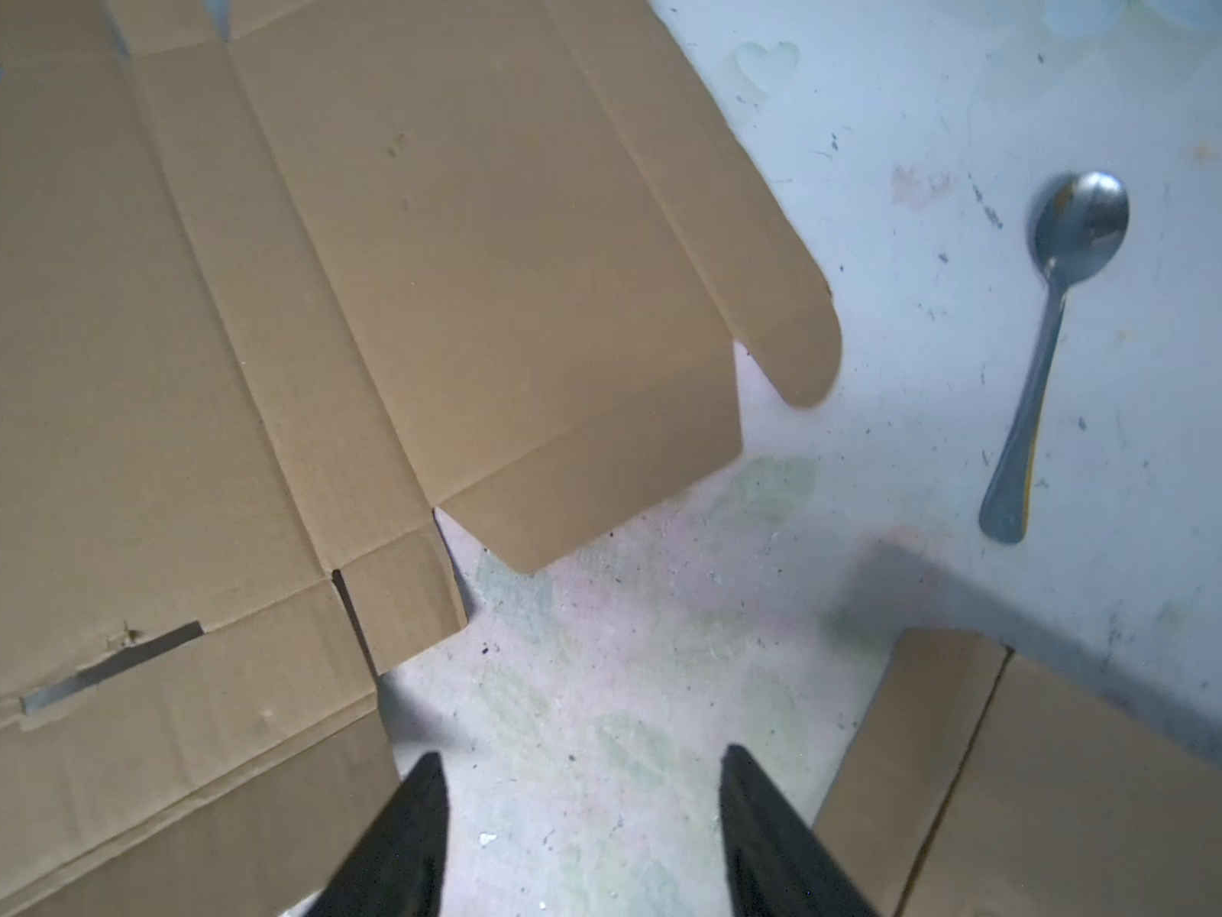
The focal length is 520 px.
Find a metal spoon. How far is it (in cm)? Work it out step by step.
Location: (1053, 333)
Edge pixels: (979, 523), (1096, 172)
Span in pixels = sqrt((1096 - 979)**2 + (523 - 172)**2) = 370 px
Real span ~ 16.4 cm
Distance from the camera = focal length * real span / span in pixels = 520 * 16.4 / 370 = 23.0 cm
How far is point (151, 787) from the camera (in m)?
0.219
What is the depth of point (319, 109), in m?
0.296
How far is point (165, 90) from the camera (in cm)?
30.8
